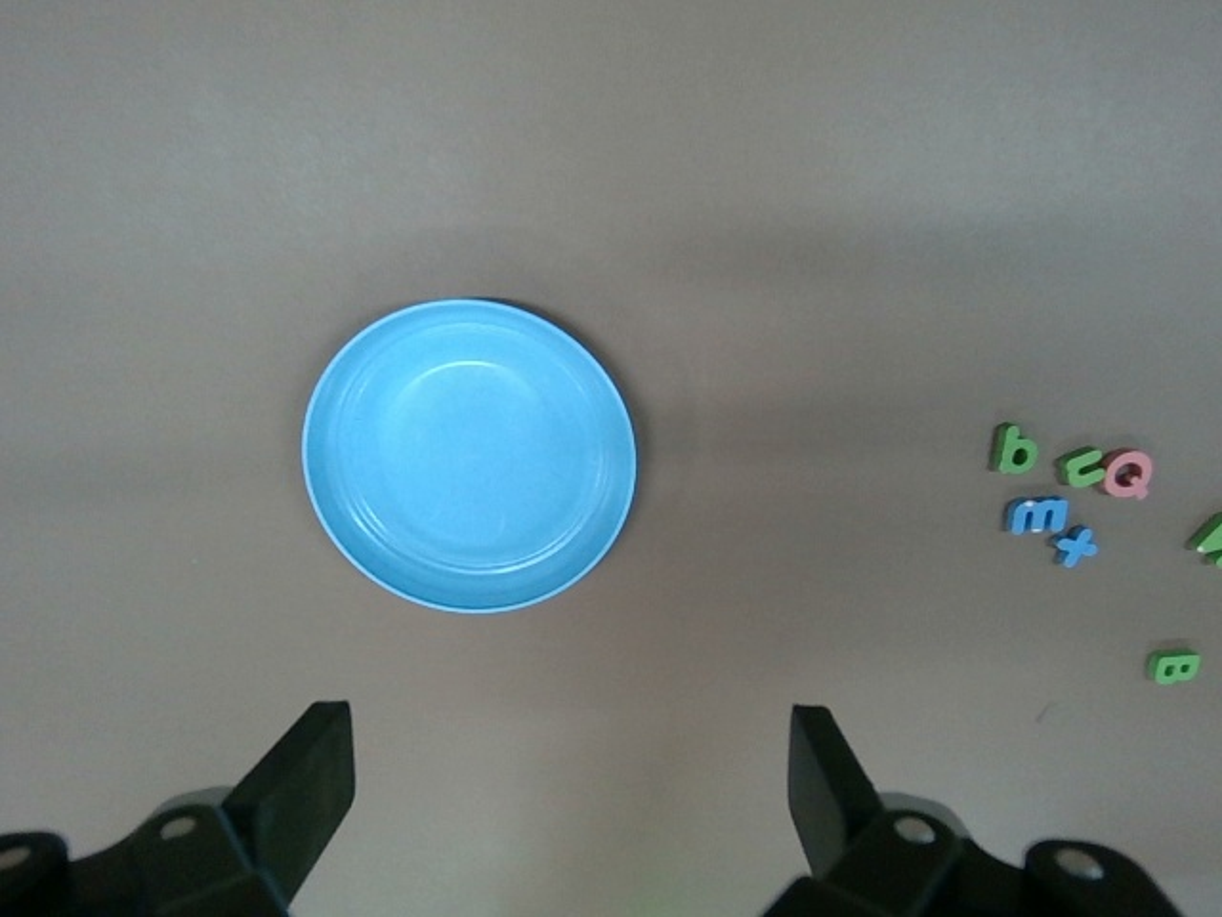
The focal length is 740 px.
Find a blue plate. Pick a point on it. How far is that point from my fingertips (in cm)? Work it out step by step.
Where the fingertips would meet: at (570, 746), depth ≈ 16.4 cm
Blue plate: at (468, 449), depth ≈ 46.4 cm
Forward = object depth - fingertip depth = 46.4 - 16.4 = 30.0 cm
Right of the fingertips ≈ -8.3 cm
Down from the fingertips ≈ -7.3 cm
Total distance = √(forward² + right² + down²) = √(30.0² + (-8.3)² + (-7.3)²) = 32.0 cm
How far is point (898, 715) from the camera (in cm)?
55.4
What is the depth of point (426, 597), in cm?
47.9
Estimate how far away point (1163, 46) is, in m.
0.41
